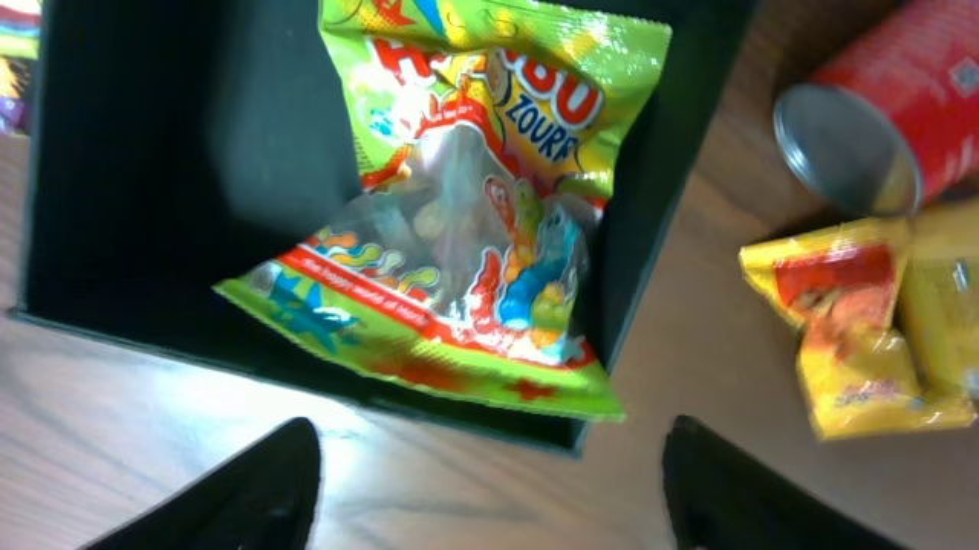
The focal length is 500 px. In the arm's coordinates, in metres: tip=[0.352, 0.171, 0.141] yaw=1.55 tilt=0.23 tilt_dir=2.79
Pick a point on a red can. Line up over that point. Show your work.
Red can: pixel (878, 122)
Spot straight below the gripper: (469, 329)
Error right in the picture ≈ 0.147 m
Error up in the picture ≈ 0.070 m
Picture right, in the arm's axes = (cos(yaw), sin(yaw)) = (cos(1.55), sin(1.55)) = (0.021, 1.000)
Picture up, in the arm's axes = (-sin(yaw), cos(yaw)) = (-1.000, 0.021)
Move = error right × picture right + error up × picture up = 0.147 × (0.021, 1.000) + 0.070 × (-1.000, 0.021) = (-0.067, 0.148) m
Target = tip + move = (0.352, 0.171) + (-0.067, 0.148) = (0.285, 0.319) m
Length of the move = √((-0.067)² + 0.148²) = 0.162 m
Lined up before the move (within 0.02 m)? 0.162 ≥ 0.02, so no
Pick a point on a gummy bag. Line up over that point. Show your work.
Gummy bag: pixel (497, 89)
Spot straight below the gripper: (469, 329)
Error right in the picture ≈ 0.012 m
Error up in the picture ≈ 0.081 m
Picture right, in the arm's axes = (cos(yaw), sin(yaw)) = (cos(1.55), sin(1.55)) = (0.021, 1.000)
Picture up, in the arm's axes = (-sin(yaw), cos(yaw)) = (-1.000, 0.021)
Move = error right × picture right + error up × picture up = 0.012 × (0.021, 1.000) + 0.081 × (-1.000, 0.021) = (-0.081, 0.014) m
Target = tip + move = (0.352, 0.171) + (-0.081, 0.014) = (0.271, 0.185) m
Length of the move = √((-0.081)² + 0.014²) = 0.082 m
Lined up before the move (within 0.02 m)? 0.082 ≥ 0.02, so no
